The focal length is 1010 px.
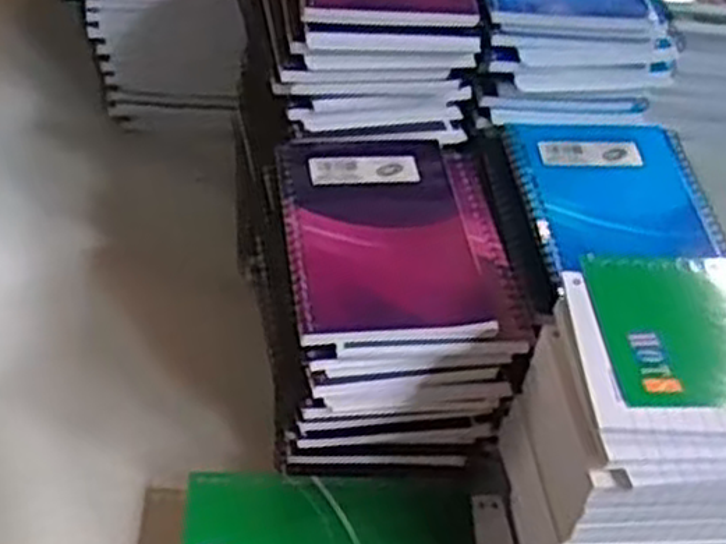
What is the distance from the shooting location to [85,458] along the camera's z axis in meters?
0.477

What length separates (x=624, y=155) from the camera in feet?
1.692

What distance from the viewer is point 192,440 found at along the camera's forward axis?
0.491m

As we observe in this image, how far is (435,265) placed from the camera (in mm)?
432

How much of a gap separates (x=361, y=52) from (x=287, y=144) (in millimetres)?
56

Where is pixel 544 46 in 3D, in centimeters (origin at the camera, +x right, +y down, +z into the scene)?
(8.6, -10.6, 50.1)

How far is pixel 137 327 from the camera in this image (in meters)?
0.536

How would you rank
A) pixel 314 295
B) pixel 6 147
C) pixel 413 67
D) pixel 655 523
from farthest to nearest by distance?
1. pixel 6 147
2. pixel 413 67
3. pixel 314 295
4. pixel 655 523

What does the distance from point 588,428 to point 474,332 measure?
76 millimetres

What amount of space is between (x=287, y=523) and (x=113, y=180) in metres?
0.284

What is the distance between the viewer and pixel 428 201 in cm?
47.3

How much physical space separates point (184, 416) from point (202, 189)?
0.180 metres

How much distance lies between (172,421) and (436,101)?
0.206 metres

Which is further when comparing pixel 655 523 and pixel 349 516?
pixel 349 516

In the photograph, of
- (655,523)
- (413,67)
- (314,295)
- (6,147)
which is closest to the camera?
(655,523)

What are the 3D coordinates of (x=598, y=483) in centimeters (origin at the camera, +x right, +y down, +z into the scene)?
(8.0, 7.2, 33.9)

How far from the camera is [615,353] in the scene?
37.1 cm

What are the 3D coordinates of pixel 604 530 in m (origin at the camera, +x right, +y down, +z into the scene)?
(0.088, 0.094, 0.362)

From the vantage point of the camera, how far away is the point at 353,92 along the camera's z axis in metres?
0.497

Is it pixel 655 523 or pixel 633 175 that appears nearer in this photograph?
pixel 655 523

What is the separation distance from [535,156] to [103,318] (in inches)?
9.44

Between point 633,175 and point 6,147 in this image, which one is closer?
point 633,175

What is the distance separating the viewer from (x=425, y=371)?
1.378 feet
